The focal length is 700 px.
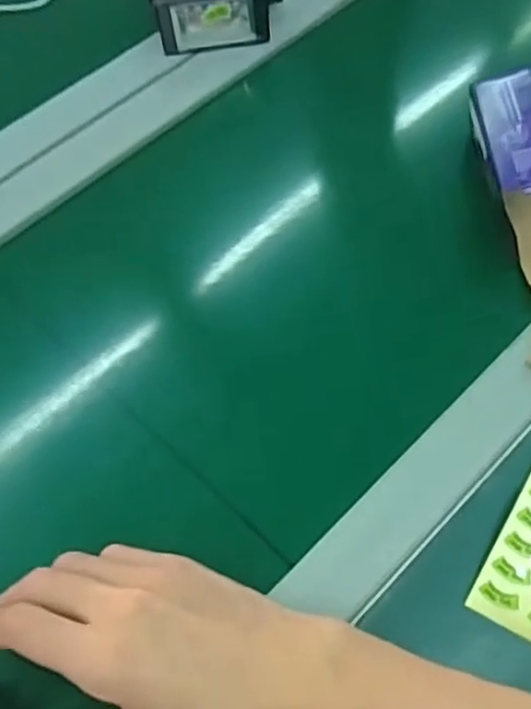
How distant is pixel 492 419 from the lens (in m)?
0.396

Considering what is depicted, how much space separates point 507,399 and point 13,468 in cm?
69.7

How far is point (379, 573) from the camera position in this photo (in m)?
0.357

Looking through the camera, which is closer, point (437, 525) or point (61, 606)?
point (61, 606)

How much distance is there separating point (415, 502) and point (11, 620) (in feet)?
0.692

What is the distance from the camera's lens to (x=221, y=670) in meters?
0.287

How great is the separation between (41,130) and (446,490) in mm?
406

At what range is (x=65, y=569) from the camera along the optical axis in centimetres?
32.1

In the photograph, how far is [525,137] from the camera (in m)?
0.458

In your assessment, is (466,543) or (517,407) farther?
(517,407)

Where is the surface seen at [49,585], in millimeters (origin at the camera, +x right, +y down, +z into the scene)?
(-97, 104, 309)

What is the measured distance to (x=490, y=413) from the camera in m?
0.399

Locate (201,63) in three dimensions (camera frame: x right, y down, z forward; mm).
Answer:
(-49, -226, 585)

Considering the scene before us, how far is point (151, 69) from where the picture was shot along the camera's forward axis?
1.938 feet

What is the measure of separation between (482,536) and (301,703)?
0.133m

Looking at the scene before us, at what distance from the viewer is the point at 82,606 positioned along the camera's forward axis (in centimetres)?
30.0

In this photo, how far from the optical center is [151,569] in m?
0.326

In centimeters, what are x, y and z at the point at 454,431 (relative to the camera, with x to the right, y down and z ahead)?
(10.8, 4.4, 39.3)

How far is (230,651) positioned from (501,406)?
212 millimetres

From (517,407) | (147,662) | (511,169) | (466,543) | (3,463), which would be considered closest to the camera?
(147,662)

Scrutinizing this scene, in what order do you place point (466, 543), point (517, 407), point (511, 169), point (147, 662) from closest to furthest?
point (147, 662)
point (466, 543)
point (517, 407)
point (511, 169)

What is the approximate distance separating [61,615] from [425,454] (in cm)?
21.0

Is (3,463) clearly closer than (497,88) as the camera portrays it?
No
